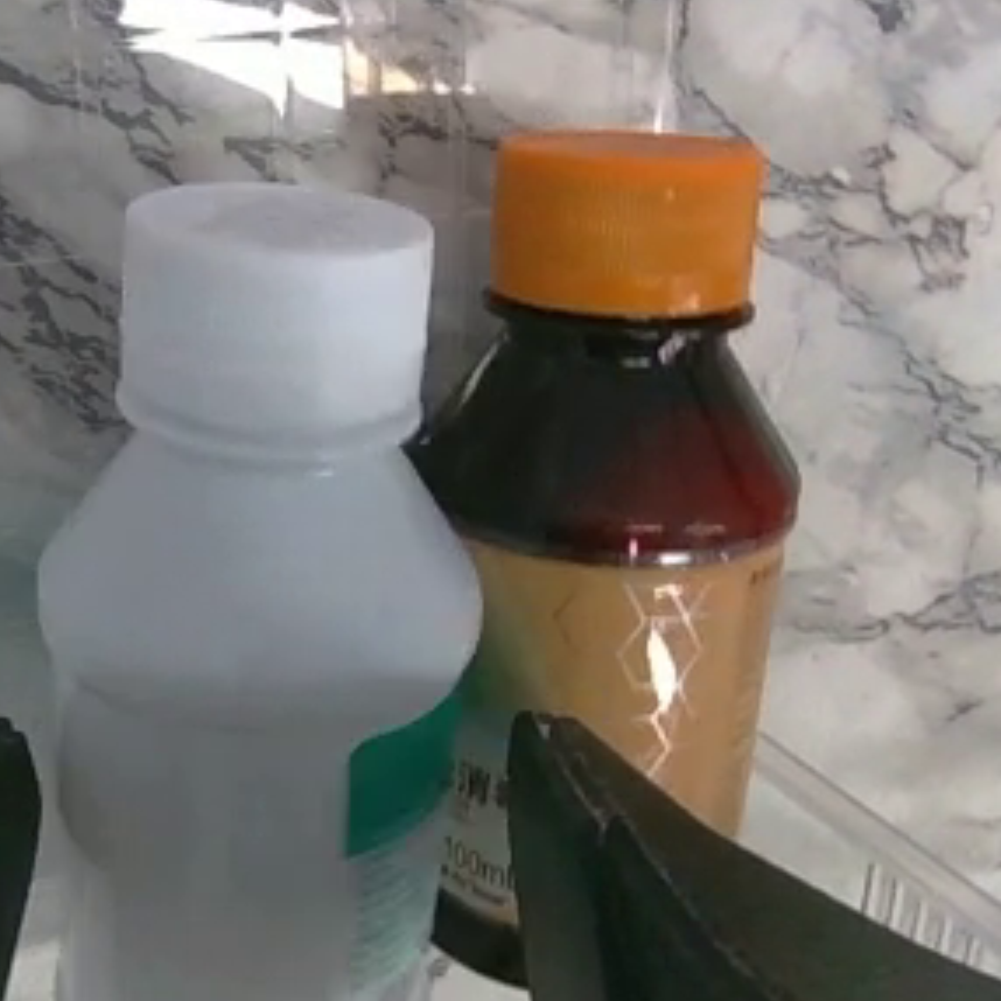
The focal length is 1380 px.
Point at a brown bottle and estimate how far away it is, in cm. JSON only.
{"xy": [607, 467], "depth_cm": 14.3}
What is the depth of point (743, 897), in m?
0.092
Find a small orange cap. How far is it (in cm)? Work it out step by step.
Pixel: (614, 222)
Endpoints: (496, 214), (755, 233)
Apparent span = √((755 - 496)² + (233 - 214)²) = 260 px
True span ≈ 2.7 cm
Depth = focal length · true span / apparent span = 1380 · 2.7 / 260 = 14.3 cm
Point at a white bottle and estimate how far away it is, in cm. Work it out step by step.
Pixel: (264, 607)
Endpoints: (54, 666), (463, 666)
Apparent span = 463 - 54 = 409 px
True span ≈ 4.0 cm
Depth = focal length · true span / apparent span = 1380 · 4.0 / 409 = 13.5 cm
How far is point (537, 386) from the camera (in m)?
0.146
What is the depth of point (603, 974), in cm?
10.5
